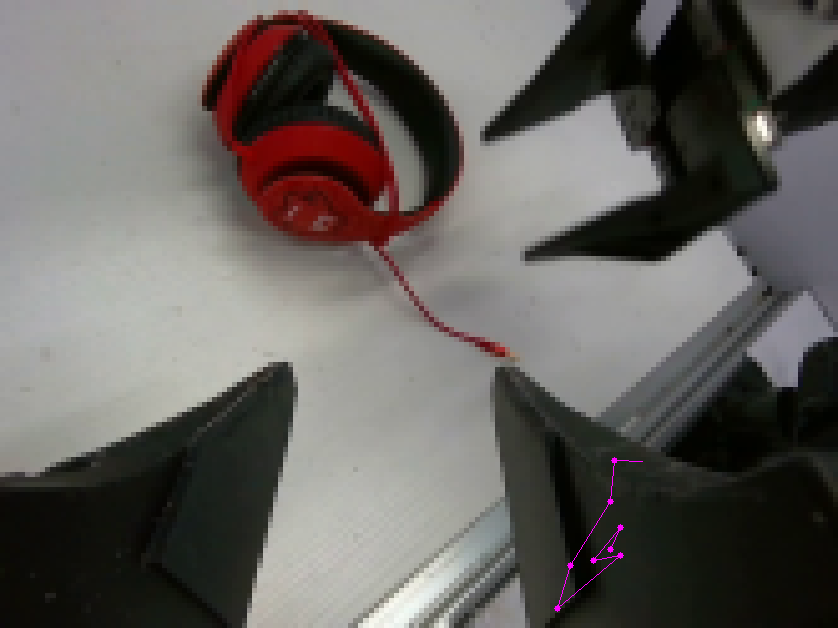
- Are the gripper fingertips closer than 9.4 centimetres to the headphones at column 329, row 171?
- nope
